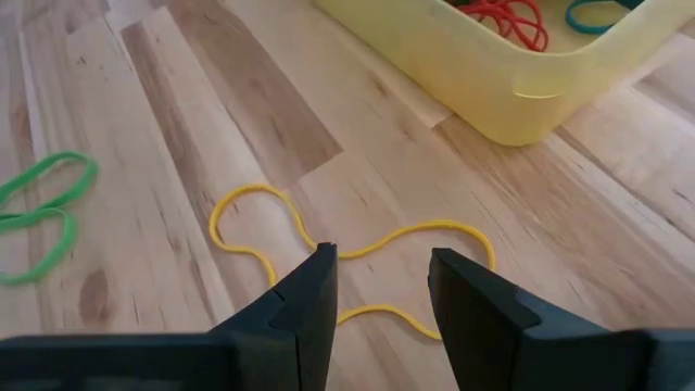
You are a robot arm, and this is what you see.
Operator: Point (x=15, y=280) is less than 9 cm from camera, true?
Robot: no
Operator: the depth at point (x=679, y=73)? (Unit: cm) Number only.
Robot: 17.3
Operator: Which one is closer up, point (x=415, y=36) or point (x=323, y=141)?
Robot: point (x=415, y=36)
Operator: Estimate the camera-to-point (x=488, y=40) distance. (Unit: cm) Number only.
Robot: 12.3
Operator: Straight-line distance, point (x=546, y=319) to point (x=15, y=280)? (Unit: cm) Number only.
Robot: 26.3
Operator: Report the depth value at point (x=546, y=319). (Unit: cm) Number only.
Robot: 6.1
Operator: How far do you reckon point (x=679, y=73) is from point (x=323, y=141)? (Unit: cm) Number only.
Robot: 18.2
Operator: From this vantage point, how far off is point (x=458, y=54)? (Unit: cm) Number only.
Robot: 14.4
